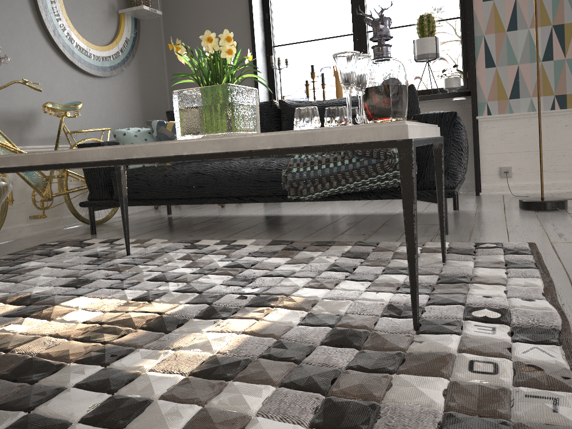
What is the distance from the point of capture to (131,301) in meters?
1.62

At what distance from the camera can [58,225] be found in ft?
11.8

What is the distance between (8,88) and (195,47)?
1.84 meters

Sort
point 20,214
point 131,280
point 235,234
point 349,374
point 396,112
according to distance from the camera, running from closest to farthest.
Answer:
1. point 349,374
2. point 396,112
3. point 131,280
4. point 235,234
5. point 20,214

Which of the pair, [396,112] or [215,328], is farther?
[396,112]

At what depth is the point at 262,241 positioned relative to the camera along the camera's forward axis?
2453 mm

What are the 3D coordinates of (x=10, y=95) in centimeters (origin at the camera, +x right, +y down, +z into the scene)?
(-179, -77, 323)

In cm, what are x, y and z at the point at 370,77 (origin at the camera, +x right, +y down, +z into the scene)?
(28, -45, 165)

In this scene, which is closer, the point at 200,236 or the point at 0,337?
the point at 0,337

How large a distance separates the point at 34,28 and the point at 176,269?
2.40 m

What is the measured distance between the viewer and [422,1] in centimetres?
3236

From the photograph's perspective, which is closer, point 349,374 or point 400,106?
point 349,374

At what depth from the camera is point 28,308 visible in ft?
5.26

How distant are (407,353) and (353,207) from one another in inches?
103

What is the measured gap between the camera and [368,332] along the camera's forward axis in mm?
1204

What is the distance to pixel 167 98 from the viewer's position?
4.80 m

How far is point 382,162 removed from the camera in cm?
237

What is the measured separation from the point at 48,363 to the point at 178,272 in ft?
2.71

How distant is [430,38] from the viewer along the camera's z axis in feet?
12.4

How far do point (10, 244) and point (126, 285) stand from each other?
1.65 metres

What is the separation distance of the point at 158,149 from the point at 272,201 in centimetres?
138

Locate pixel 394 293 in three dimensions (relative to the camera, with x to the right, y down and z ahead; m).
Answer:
(0.32, 0.23, 1.52)

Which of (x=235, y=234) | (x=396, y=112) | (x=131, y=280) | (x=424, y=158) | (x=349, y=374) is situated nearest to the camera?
(x=349, y=374)
